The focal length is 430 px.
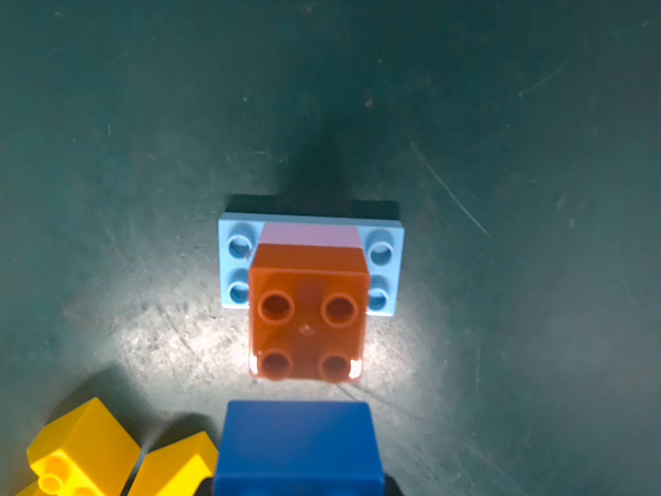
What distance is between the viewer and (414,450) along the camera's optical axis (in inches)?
7.43

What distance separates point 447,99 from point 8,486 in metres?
0.247

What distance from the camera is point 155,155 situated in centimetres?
14.4

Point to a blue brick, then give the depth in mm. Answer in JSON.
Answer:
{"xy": [296, 448], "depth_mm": 81}

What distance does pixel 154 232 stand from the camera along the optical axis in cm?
15.2

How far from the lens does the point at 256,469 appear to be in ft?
0.244

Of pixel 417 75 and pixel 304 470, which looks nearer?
pixel 304 470

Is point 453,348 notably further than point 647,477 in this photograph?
No

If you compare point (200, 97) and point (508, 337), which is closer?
point (200, 97)

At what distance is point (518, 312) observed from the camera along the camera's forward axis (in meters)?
0.171

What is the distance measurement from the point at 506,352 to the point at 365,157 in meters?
0.092

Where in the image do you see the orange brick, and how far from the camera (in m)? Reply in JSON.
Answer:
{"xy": [308, 310], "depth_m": 0.112}

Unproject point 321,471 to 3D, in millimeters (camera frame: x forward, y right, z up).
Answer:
(76, -2, -37)

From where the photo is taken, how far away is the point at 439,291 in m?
0.166

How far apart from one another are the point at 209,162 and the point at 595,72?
4.99 inches

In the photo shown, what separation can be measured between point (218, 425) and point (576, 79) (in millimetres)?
178

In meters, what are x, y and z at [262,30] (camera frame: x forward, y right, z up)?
(0.135, -0.022, 0.063)

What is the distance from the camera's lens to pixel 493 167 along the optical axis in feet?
0.505

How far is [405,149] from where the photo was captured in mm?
150

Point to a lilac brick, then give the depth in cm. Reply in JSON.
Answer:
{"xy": [311, 232], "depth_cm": 13.9}
